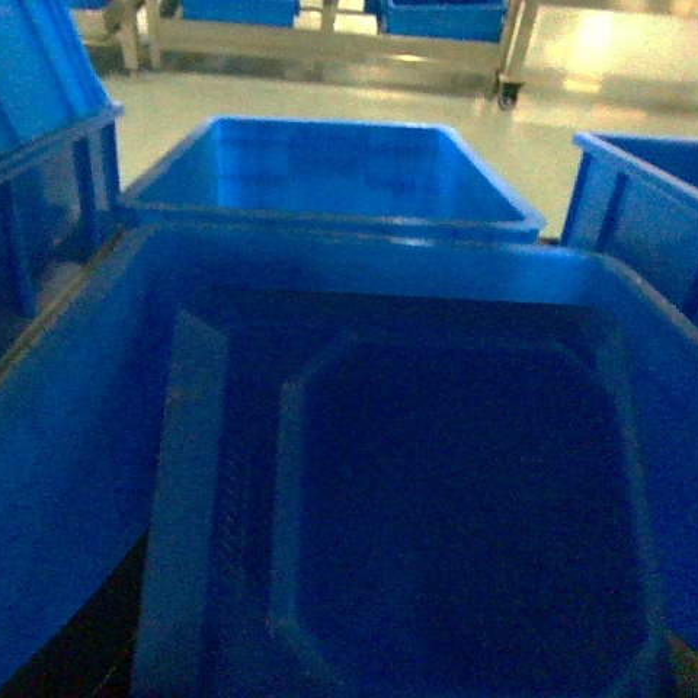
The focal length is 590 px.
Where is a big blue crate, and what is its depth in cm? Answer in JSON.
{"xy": [402, 181], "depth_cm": 78.9}
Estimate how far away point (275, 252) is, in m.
0.408
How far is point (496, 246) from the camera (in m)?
0.407
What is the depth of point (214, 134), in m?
0.757
